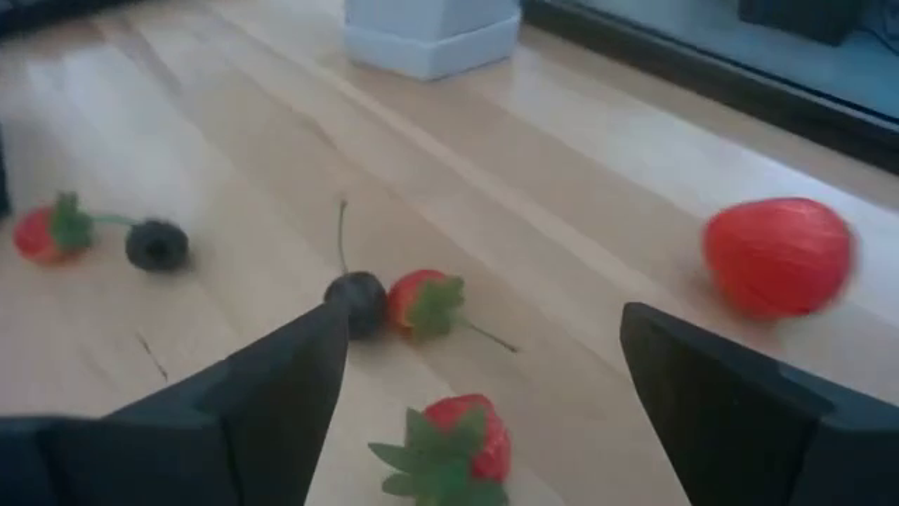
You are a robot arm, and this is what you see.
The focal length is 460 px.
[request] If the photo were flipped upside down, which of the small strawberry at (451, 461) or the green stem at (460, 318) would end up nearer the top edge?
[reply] The small strawberry
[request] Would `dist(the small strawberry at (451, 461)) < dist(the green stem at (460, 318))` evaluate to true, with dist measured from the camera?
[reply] Yes
